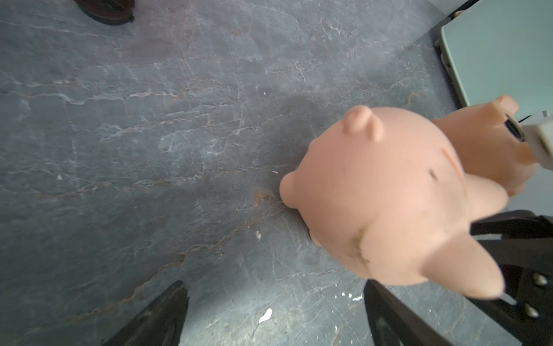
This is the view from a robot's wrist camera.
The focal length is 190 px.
Lining up the fingers on the peach-tan piggy bank @ [384, 196] means moving them five centimetres right and four centimetres up.
